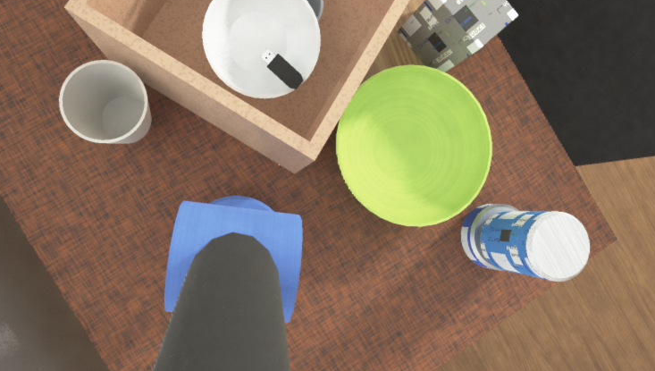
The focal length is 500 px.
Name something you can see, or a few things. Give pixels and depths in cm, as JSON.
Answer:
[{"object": "bowl", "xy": [258, 28], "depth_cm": 54.5}, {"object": "cup", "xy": [105, 103], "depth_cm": 58.9}, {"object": "box", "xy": [457, 19], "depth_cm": 54.5}, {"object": "can", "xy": [536, 244], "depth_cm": 52.9}]

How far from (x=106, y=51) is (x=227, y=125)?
151mm

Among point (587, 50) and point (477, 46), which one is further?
point (587, 50)

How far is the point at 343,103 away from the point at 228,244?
0.598 feet

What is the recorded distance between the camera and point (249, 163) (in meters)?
0.624

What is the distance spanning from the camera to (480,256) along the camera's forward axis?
635 millimetres

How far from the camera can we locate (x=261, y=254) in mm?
377

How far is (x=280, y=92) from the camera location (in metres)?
0.529

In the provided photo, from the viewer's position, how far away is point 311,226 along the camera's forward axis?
0.634 m

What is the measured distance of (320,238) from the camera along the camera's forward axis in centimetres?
63.5

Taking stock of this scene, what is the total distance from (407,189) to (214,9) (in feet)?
1.062

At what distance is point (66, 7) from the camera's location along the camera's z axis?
1.421 ft

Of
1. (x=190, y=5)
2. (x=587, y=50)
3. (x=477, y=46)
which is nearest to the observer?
(x=477, y=46)

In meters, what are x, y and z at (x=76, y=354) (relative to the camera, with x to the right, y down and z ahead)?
(-0.362, 0.244, 0.714)

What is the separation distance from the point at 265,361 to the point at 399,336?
44.5 cm

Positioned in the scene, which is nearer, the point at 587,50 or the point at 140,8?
the point at 140,8

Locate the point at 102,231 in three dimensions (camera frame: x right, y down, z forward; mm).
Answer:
(-269, 55, 589)

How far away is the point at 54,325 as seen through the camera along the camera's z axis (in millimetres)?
701
